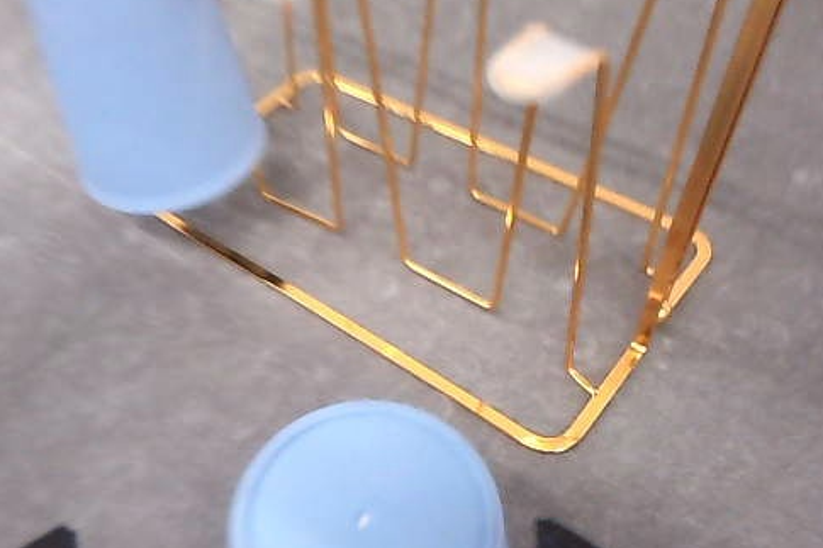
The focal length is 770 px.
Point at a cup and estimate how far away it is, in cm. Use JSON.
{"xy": [165, 129], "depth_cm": 29.2}
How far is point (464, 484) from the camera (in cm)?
16.0
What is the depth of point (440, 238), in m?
0.344
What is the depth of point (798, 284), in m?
0.309
